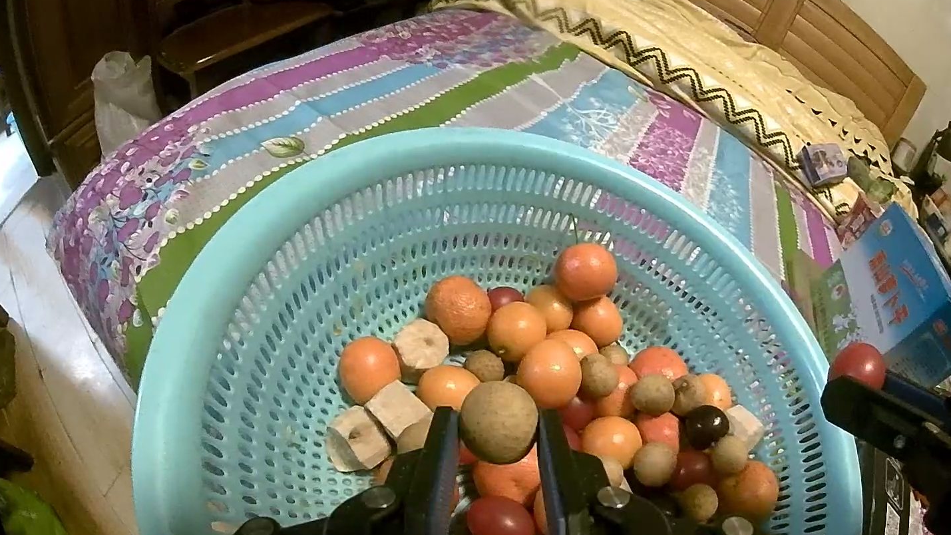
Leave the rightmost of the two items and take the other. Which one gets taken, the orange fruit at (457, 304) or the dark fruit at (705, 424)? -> The orange fruit.
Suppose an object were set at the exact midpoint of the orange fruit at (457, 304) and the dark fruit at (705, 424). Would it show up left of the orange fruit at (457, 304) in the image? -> No.
